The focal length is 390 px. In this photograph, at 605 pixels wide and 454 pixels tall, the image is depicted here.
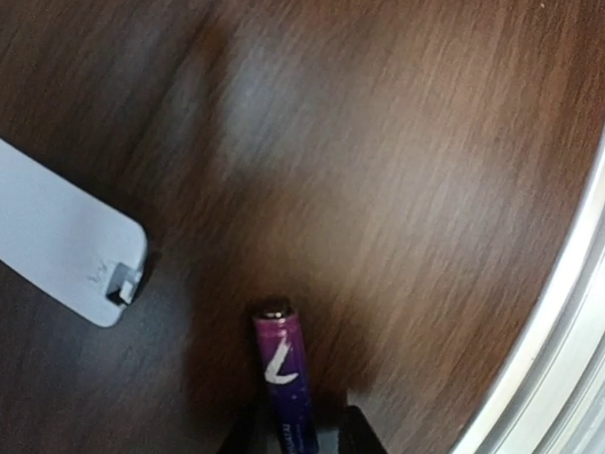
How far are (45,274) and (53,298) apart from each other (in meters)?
0.010

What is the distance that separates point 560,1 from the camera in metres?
0.091

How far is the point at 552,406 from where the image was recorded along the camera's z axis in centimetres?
10.9

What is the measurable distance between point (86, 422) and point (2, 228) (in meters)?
0.059

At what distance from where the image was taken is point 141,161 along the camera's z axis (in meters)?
0.084

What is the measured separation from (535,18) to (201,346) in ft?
0.437

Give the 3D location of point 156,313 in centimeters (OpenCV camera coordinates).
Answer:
(-3.6, 2.1, 8.9)

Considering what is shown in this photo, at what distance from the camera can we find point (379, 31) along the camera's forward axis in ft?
0.282

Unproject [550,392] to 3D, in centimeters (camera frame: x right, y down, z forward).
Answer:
(8.7, 5.8, 10.7)

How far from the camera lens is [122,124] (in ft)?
0.268

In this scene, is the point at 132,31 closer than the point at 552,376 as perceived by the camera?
Yes

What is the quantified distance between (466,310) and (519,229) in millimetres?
27

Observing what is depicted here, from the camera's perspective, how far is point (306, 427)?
0.089 m

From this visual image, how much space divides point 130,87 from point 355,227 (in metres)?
0.064

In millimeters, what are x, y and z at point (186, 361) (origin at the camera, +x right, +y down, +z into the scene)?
(-29, 34, 91)

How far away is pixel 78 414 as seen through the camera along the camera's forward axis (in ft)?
0.294

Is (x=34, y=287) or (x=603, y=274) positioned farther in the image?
(x=603, y=274)

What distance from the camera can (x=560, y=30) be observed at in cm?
9.2

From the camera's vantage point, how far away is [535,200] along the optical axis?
0.319ft

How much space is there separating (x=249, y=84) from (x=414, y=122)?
0.134 feet

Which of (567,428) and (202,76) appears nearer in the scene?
(202,76)
